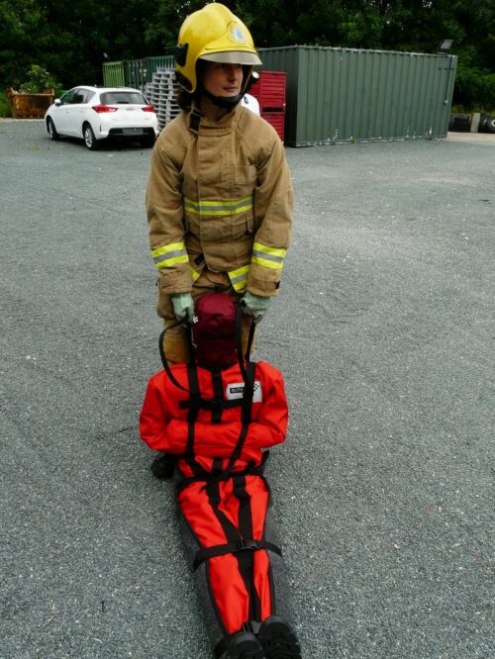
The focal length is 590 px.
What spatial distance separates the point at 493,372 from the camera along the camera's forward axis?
394cm

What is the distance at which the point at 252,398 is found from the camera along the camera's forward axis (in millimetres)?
2752

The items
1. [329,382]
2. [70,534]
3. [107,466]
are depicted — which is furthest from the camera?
[329,382]

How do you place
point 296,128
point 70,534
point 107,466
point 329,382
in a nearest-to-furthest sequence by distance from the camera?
point 70,534 → point 107,466 → point 329,382 → point 296,128

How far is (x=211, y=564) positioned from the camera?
2.19 metres

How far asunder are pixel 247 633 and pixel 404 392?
7.00ft

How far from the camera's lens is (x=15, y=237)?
688 centimetres

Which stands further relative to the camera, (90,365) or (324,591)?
(90,365)

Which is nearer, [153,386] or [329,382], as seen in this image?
[153,386]

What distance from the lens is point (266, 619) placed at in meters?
1.95

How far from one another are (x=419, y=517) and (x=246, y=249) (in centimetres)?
146

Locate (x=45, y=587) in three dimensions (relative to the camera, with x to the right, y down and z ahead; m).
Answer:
(-0.78, 1.00, 2.27)

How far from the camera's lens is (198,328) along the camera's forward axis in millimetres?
2584

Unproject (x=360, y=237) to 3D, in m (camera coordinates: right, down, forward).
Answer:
(1.37, -1.10, 7.09)

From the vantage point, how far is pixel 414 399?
363 cm

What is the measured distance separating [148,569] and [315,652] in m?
0.73

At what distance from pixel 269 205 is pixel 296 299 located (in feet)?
8.53

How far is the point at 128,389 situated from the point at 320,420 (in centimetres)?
121

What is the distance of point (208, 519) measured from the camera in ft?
7.84

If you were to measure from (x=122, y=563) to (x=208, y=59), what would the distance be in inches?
80.7

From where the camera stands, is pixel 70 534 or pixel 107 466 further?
pixel 107 466

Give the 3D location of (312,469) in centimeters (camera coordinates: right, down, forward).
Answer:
(33, 71, 300)

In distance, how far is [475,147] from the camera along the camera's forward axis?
17297 millimetres
